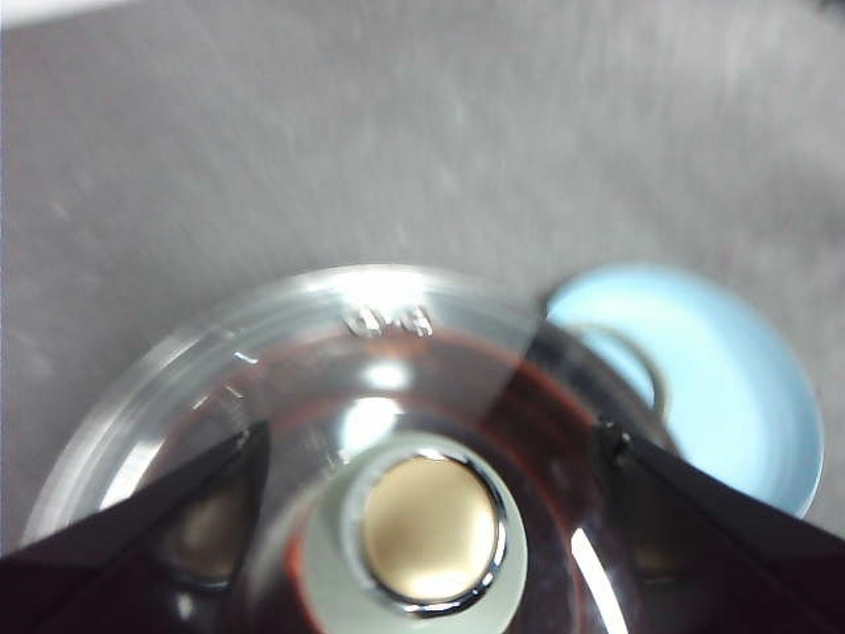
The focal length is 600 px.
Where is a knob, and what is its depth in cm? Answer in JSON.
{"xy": [429, 530], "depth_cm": 15.9}
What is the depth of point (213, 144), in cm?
46.7
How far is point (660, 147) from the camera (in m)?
0.542
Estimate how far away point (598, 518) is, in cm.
25.0
